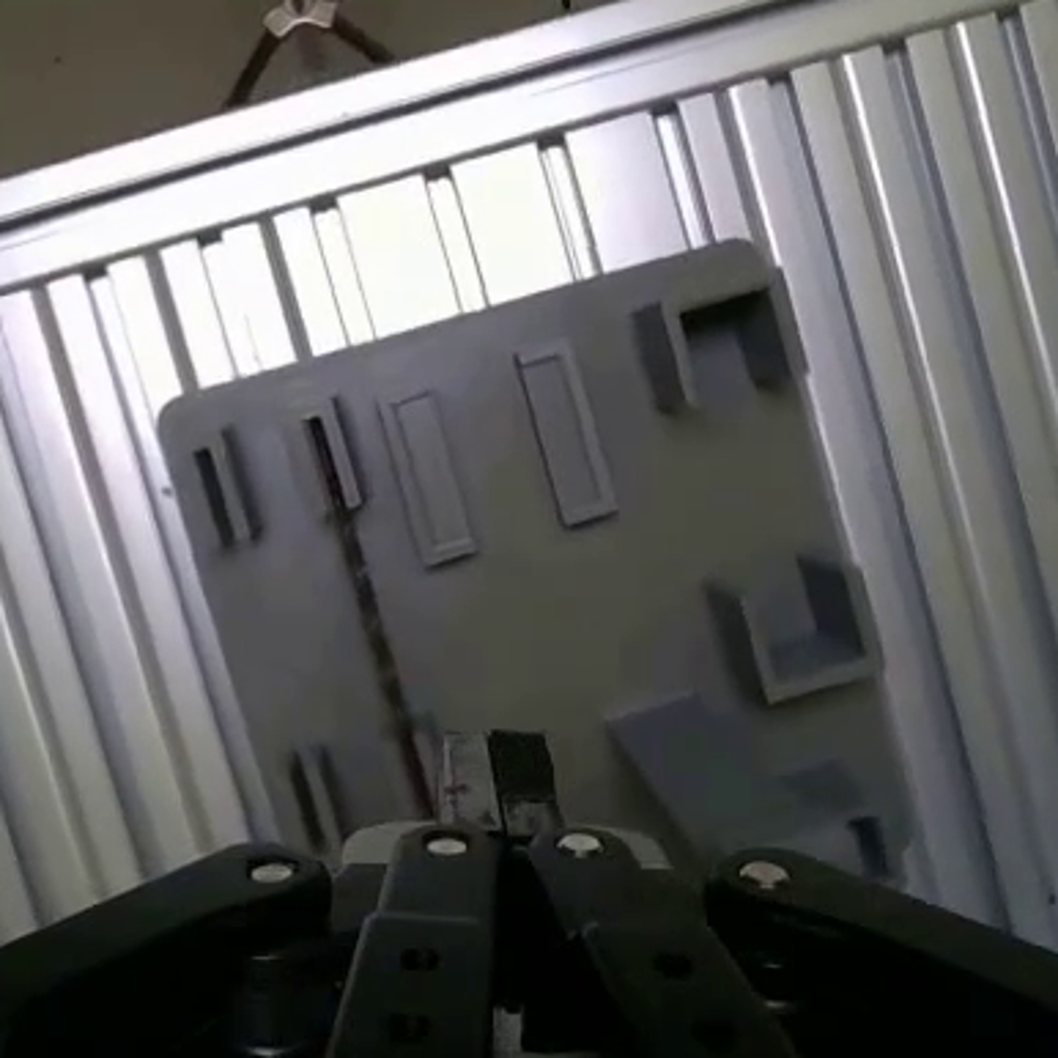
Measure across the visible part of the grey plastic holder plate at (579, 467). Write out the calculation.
Actual span ≈ 20.4 cm
Edge pixels: (246, 709), (839, 549)
Span in pixels = √((839 − 246)² + (709 − 549)²) = 614 px
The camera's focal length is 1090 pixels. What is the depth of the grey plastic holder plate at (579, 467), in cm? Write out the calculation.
Distance from the camera = focal length × actual span / span in pixels = 1090 × 20.4 / 614 = 36.2 cm
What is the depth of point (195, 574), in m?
0.37
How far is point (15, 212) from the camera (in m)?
0.36
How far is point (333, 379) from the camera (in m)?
0.35
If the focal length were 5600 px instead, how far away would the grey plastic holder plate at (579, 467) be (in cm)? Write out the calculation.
Distance from the camera = focal length × actual span / span in pixels = 5600 × 20.4 / 614 = 186.1 cm
